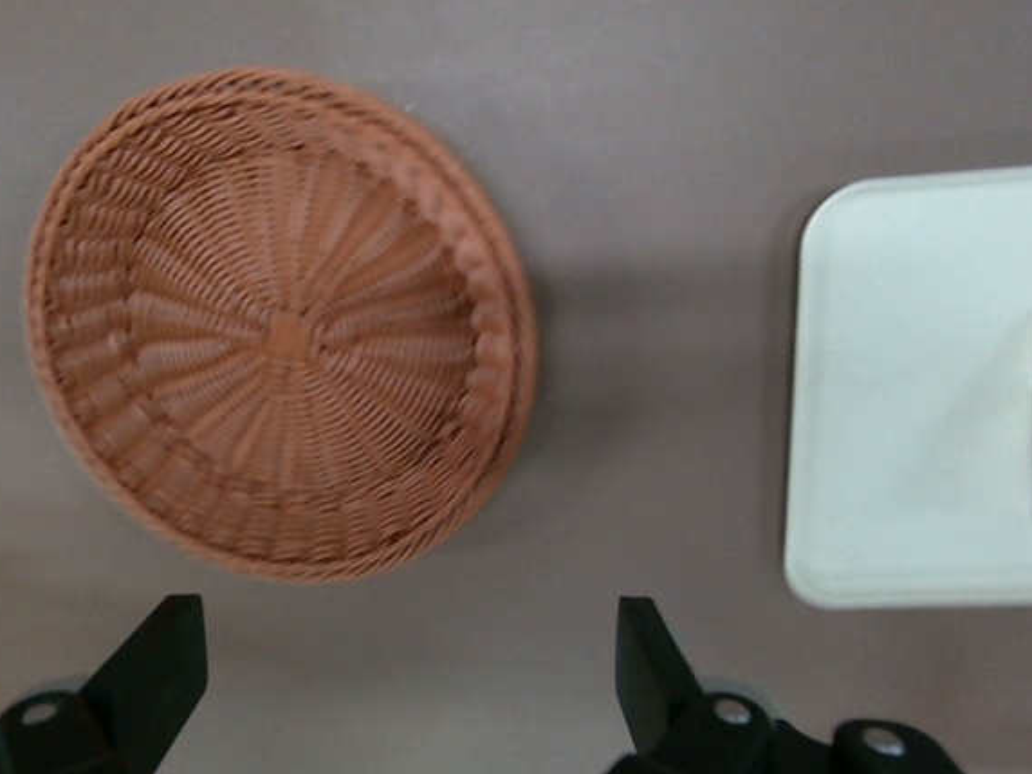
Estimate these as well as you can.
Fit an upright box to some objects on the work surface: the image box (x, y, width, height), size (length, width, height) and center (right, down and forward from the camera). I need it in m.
1. brown wicker basket: [27, 69, 509, 512]; [0.281, 0.280, 0.060]; [-0.134, -0.027, 0.404] m

